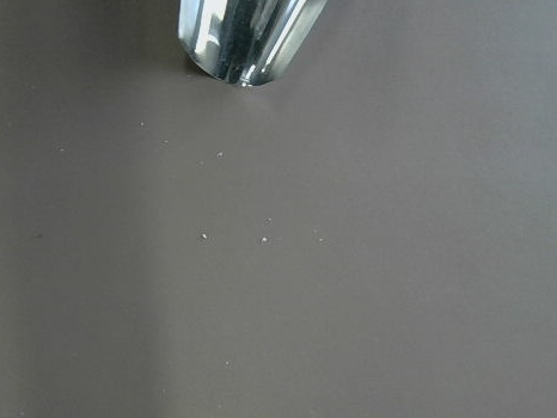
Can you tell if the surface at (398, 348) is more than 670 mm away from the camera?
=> no
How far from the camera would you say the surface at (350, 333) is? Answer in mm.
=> 381
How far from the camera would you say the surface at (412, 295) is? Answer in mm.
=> 381
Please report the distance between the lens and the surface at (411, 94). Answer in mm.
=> 367
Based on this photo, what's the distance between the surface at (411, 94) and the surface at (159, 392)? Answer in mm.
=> 263
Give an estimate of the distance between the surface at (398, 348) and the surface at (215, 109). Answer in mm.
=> 205
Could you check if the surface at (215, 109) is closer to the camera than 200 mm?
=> no
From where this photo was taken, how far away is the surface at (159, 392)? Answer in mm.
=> 377
